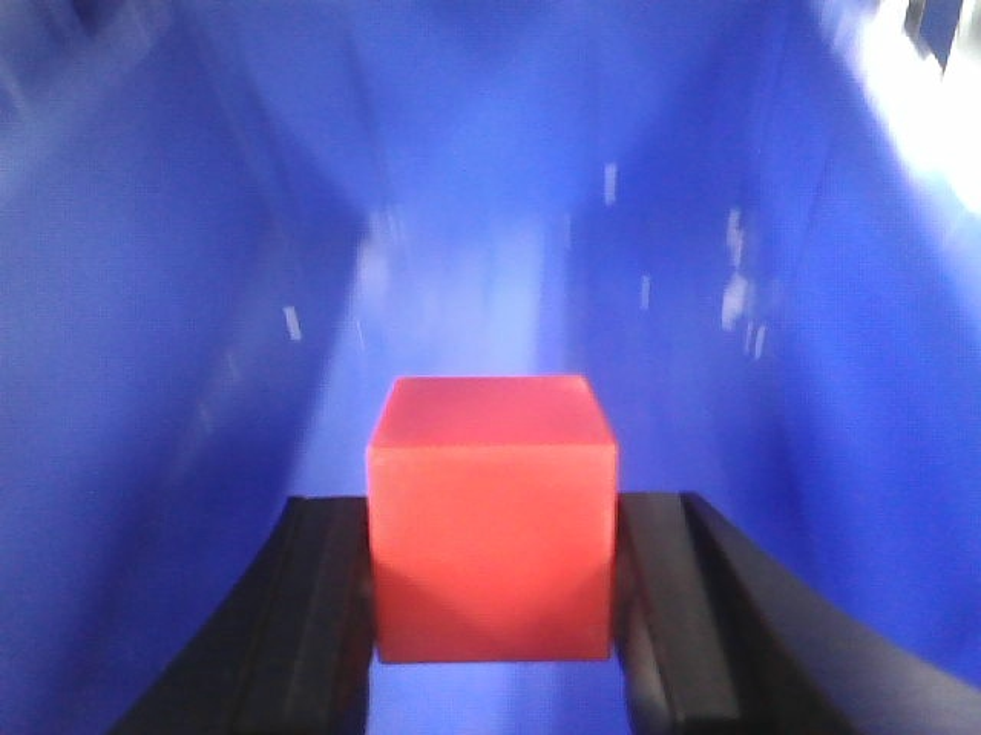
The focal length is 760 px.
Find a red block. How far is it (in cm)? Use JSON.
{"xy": [492, 470], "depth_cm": 10.1}
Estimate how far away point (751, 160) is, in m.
0.453
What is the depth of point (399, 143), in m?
0.473
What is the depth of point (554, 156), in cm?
47.3
